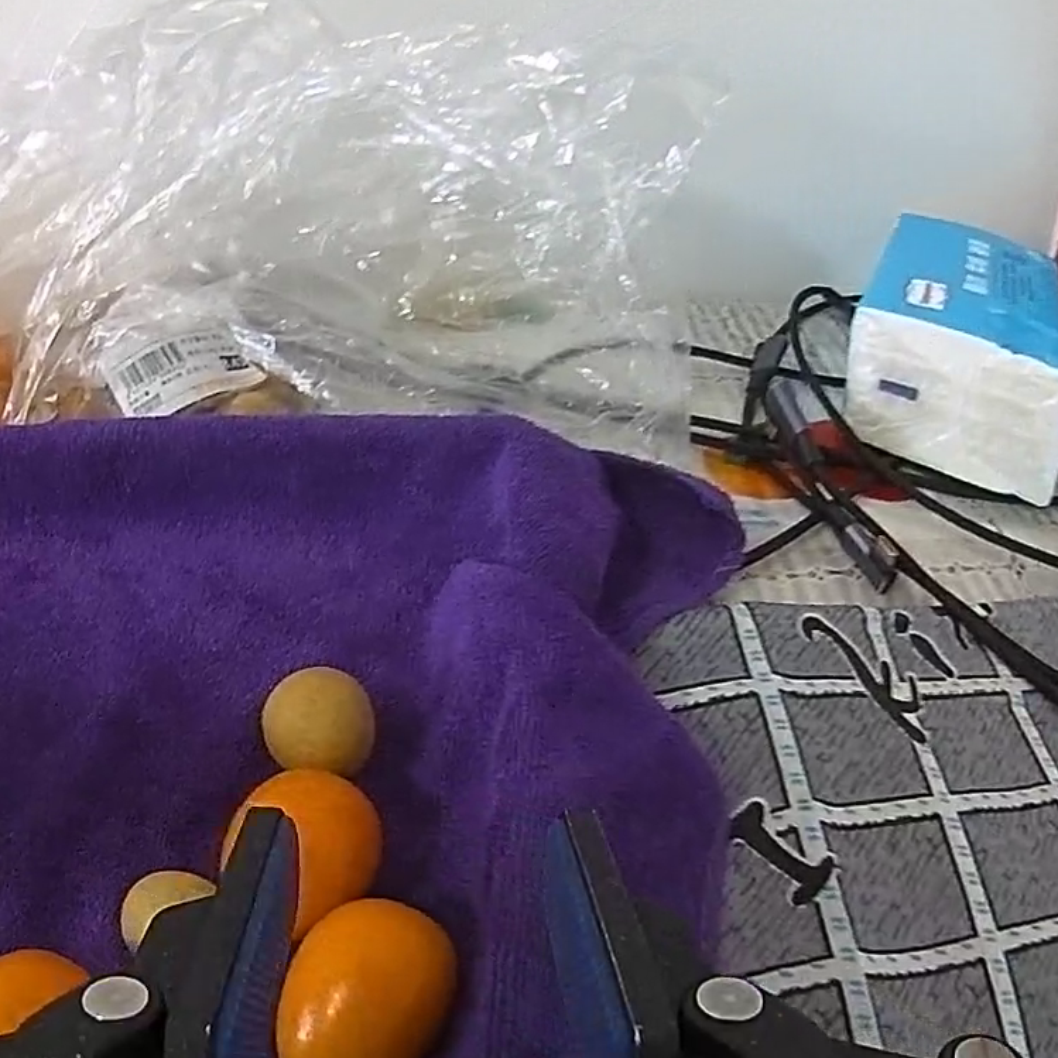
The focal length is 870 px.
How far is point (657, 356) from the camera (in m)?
0.302
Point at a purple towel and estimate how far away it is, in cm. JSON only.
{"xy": [23, 649], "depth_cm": 23.7}
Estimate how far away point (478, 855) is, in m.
0.172
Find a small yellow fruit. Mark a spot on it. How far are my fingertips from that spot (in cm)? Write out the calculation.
Where the fingertips would meet: pixel (428, 854), depth: about 12.9 cm
Small yellow fruit: pixel (321, 712), depth: about 19.1 cm
Forward = object depth - fingertip depth = 19.1 - 12.9 = 6.2 cm
Right of the fingertips: about -2.3 cm
Down from the fingertips: about -1.5 cm
Total distance = sqrt(forward^2 + right^2 + down^2) = sqrt(6.2^2 + (-2.3)^2 + (-1.5)^2) = 6.8 cm
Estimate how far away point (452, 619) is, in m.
0.215
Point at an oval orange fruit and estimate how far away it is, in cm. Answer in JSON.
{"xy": [23, 981], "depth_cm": 14.4}
